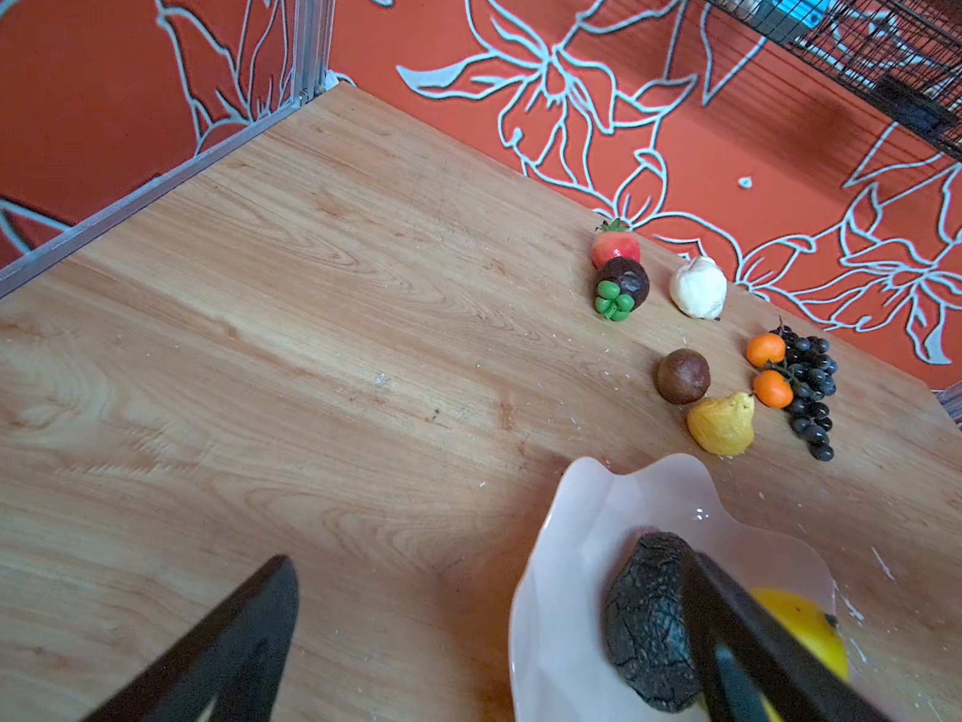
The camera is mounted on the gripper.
Prompt: Using the camera axes x right, y down, z forward, what are the x, y, z coordinates of the lemon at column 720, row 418 in cm?
Response: (21.8, 6.9, 38.5)

